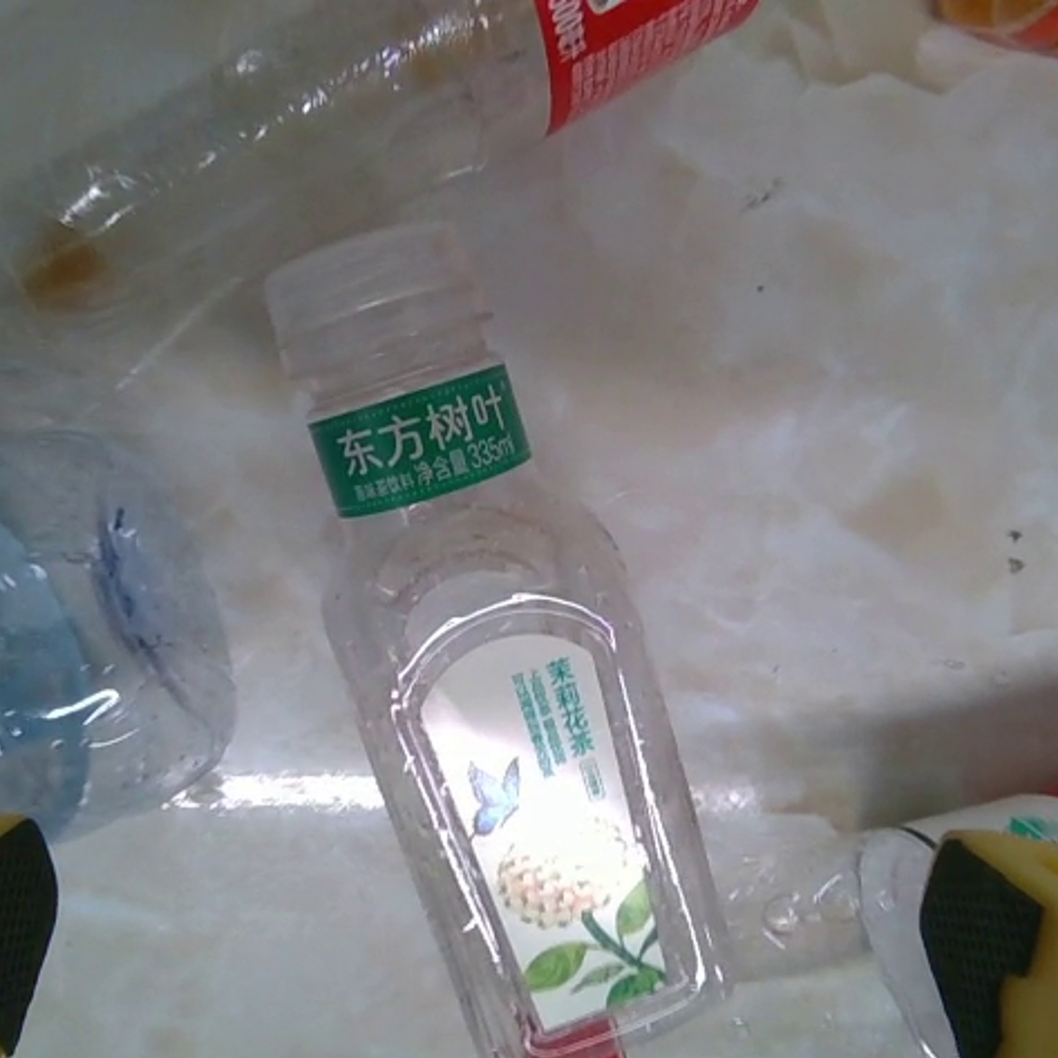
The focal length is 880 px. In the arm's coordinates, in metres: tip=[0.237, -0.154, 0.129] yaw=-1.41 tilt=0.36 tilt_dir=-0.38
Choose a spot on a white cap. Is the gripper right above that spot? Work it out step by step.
White cap: pixel (383, 289)
Where the gripper would land: (421, 697)
Error right in the picture: about -0.004 m
Error up in the picture: about 0.070 m
Picture right, in the arm's axes = (cos(yaw), sin(yaw)) = (cos(-1.41), sin(-1.41)) = (0.160, -0.987)
Picture up, in the arm's axes = (-sin(yaw), cos(yaw)) = (0.987, 0.160)
Move = error right * picture right + error up * picture up = -0.004 * (0.160, -0.987) + 0.070 * (0.987, 0.160) = (0.068, 0.015) m
Goal = tip + move = (0.237, -0.154) + (0.068, 0.015) = (0.305, -0.139) m
Length of the move = sqrt(0.068^2 + 0.015^2) = 0.070 m
Lined up (within 0.02 m)? 0.070 >= 0.02, so no
